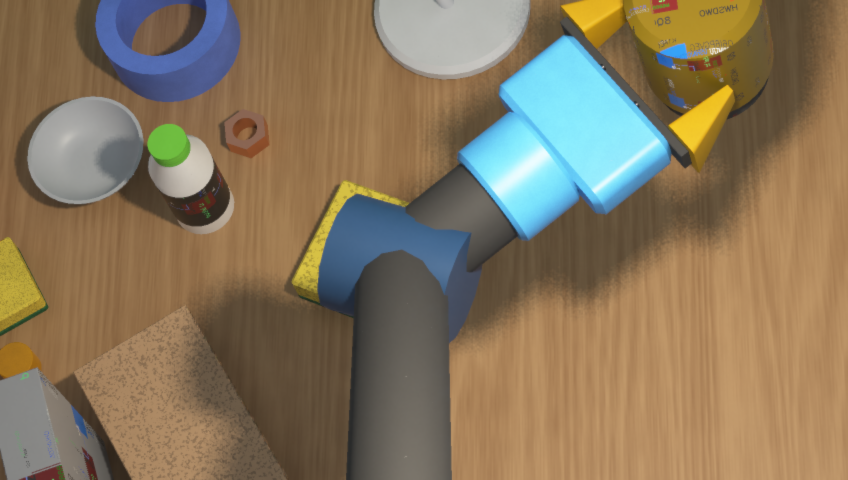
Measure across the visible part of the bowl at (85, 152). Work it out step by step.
True size: about 9.0 cm
Edge pixels: (85, 97), (85, 203)
Size in the image = 203 - 97 = 106 px
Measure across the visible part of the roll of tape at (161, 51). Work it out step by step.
True size: about 10.9 cm
Edge pixels: (104, 51), (238, 51)
Size in the image = 238 - 104 = 134 px
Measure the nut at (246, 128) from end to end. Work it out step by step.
True size: about 4.0 cm
Edge pixels: (244, 109), (249, 157)
Size in the image = sqrt((249 - 244)^2 + (157 - 109)^2) = 48 px
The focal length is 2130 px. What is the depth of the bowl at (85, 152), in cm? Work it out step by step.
Depth = focal length * true size / size in the image = 2130 * 9.0 / 106 = 180.8 cm
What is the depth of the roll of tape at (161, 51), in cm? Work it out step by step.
Depth = focal length * true size / size in the image = 2130 * 10.9 / 134 = 173.3 cm
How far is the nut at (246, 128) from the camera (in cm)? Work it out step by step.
Depth = focal length * true size / size in the image = 2130 * 4.0 / 48 = 177.5 cm
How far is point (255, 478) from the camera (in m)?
1.558
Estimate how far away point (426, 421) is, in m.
1.156
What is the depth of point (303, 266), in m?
1.635
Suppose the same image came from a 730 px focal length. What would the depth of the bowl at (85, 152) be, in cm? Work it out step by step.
Depth = focal length * true size / size in the image = 730 * 9.0 / 106 = 62.0 cm
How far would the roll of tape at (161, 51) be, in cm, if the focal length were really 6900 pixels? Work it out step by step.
Depth = focal length * true size / size in the image = 6900 * 10.9 / 134 = 561.3 cm
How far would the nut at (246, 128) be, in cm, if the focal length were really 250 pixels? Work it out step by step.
Depth = focal length * true size / size in the image = 250 * 4.0 / 48 = 20.8 cm
